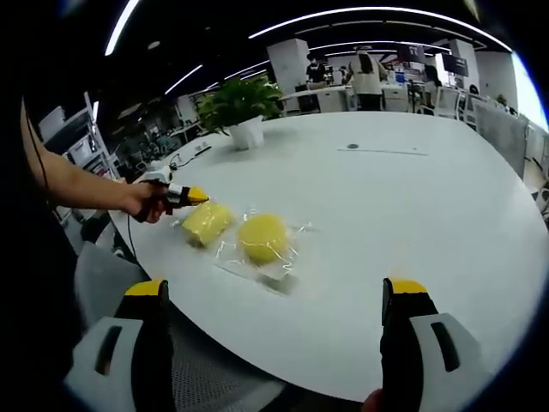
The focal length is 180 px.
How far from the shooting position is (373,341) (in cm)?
13.8

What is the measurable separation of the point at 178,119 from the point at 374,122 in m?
6.285

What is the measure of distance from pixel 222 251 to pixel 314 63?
450.7cm

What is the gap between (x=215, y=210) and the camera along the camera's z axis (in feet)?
1.206

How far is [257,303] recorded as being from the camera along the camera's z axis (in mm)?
225

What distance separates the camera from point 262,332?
188 mm

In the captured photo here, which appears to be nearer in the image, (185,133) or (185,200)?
(185,200)

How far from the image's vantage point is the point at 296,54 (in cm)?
391.5

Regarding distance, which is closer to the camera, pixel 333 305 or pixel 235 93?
pixel 333 305

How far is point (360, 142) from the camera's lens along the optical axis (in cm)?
53.9

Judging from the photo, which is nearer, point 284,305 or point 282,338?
point 282,338

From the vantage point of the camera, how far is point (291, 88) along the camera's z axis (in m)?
4.662

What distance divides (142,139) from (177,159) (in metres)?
5.133

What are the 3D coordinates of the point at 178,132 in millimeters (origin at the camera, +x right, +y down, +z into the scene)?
(-3041, -2192, 4777)

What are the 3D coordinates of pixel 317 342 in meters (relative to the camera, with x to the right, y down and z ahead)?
(0.049, 0.164, 0.161)

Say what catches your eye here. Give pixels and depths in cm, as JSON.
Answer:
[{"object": "potted green plant", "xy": [238, 107], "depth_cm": 62.1}]

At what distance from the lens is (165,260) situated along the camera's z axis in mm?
345

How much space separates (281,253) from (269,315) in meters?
0.099
